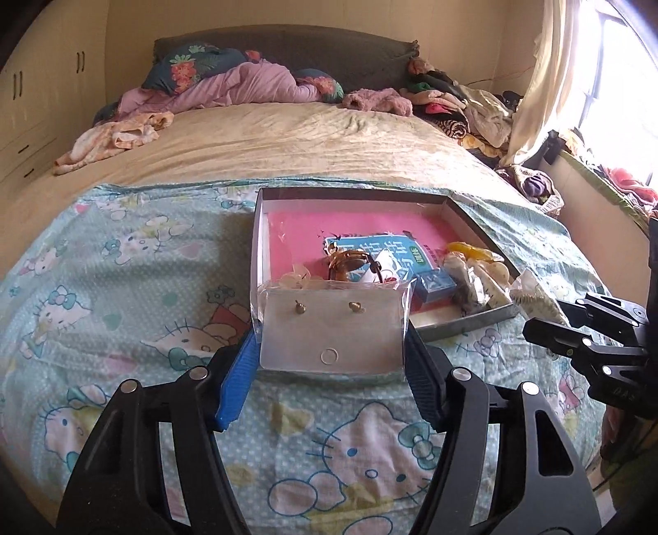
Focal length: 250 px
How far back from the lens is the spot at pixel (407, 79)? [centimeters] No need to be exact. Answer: That's 156 cm.
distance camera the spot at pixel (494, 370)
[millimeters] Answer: It's roughly 198 mm from the lens.
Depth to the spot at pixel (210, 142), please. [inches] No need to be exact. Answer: Somewhere near 23 in.
